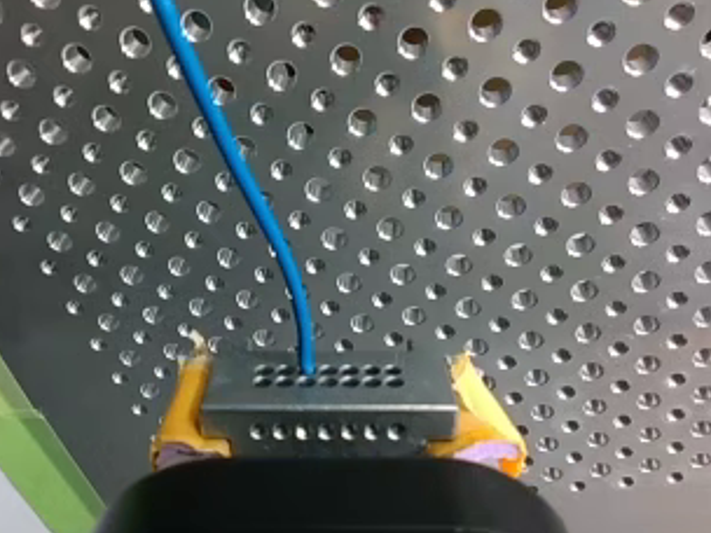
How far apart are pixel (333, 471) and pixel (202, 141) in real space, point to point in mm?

about 167 millimetres

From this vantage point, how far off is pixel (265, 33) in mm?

about 206 millimetres

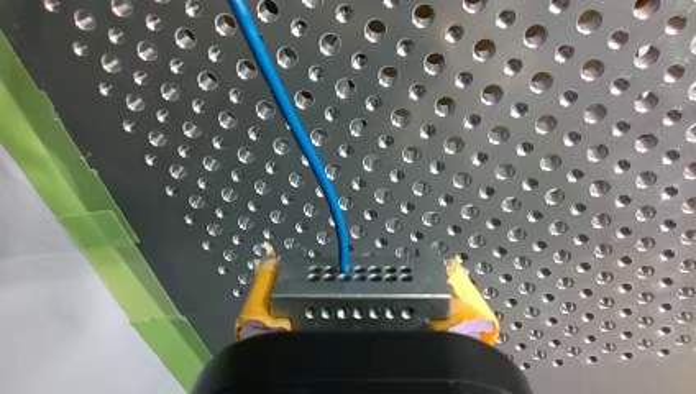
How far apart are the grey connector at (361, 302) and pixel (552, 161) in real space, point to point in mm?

about 162 millimetres

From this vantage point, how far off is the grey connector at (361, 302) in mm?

about 107 millimetres

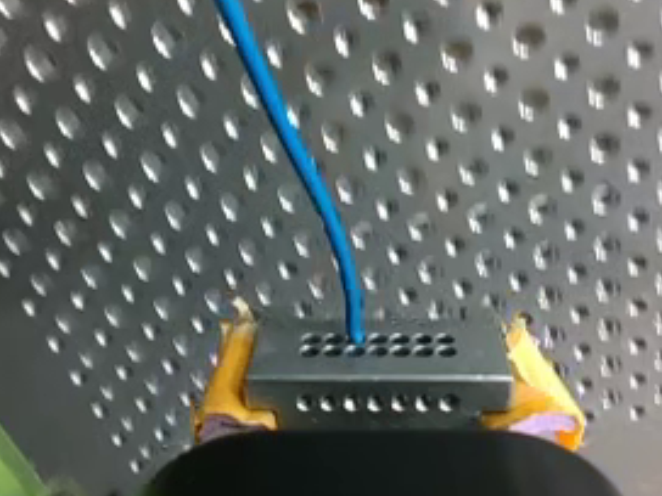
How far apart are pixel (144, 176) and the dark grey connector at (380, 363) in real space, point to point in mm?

about 151 millimetres

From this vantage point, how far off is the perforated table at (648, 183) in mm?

about 230 millimetres

